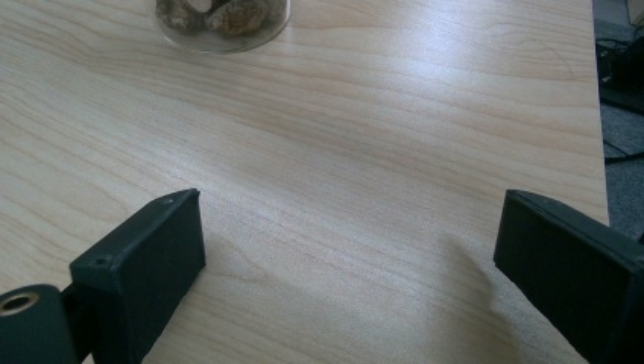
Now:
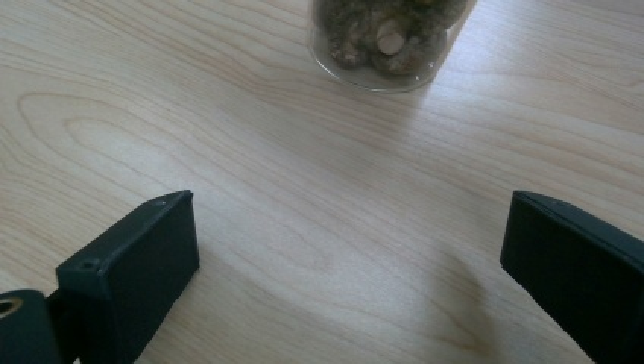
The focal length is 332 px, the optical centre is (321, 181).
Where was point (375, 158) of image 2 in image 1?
[198, 115]
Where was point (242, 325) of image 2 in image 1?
[24, 277]
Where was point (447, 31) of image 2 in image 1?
out of view
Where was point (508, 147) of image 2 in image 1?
[340, 94]
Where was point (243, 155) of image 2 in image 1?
[62, 123]
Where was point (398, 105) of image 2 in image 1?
[234, 64]
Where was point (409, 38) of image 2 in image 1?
out of view
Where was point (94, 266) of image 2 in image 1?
on the gripper
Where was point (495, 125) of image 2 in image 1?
[333, 74]
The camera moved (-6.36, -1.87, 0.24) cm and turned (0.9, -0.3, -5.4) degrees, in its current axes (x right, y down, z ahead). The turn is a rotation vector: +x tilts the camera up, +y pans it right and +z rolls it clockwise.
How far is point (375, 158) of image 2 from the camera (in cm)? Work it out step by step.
Match in image 1: (198, 115)
Lens distortion: small
With the camera's turn undone = (198, 115) rotated by (-0.9, 0.3, 5.4) degrees = (207, 109)
Parallax in x = 207 − 375 = -168 px
Pixels from centre = 207 − 321 = -114 px
Depth = (focal length × move right − pixels from centre × move ahead) / parallax = (332 × (-6.36) − (-114) × 0.24) / (-168) = (-2111.52 − (-27.36)) / (-168) = -2084.16 / (-168) = 12.4 cm
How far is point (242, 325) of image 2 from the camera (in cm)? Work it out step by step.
Match in image 1: (24, 277)
Lens distortion: small
With the camera's turn undone = (24, 277) rotated by (-0.9, 0.3, 5.4) degrees = (18, 254)
Parallax in x = 18 − 242 = -224 px
Pixels from centre = 18 − 321 = -303 px
Depth = (focal length × move right − pixels from centre × move ahead) / parallax = (332 × (-6.36) − (-303) × 0.24) / (-224) = (-2111.52 − (-72.72)) / (-224) = -2038.8 / (-224) = 9.1 cm
